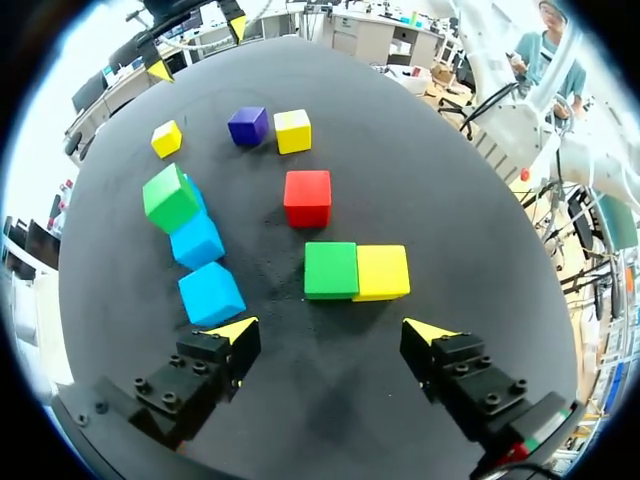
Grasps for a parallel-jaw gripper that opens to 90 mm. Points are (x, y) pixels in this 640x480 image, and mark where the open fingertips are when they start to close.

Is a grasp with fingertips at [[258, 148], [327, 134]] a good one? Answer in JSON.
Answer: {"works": true}

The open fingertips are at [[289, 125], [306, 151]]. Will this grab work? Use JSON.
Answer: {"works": true}

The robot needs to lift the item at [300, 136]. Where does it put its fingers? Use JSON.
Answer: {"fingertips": [[266, 143], [319, 133]]}

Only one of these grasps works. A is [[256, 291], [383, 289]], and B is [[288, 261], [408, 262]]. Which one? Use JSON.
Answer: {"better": "B", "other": "finger_hits_object"}

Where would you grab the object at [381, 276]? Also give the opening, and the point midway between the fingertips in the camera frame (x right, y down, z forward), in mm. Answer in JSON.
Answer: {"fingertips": [[350, 240], [353, 316]], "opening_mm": 53, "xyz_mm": [15, 22, 140]}

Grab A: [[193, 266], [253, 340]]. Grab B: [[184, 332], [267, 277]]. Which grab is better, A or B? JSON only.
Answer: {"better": "B", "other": "blocked"}

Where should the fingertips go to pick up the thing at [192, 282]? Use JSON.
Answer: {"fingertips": [[180, 313], [265, 285]]}

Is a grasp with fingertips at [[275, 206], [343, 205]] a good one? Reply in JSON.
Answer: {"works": true}

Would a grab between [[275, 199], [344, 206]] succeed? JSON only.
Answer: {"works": true}

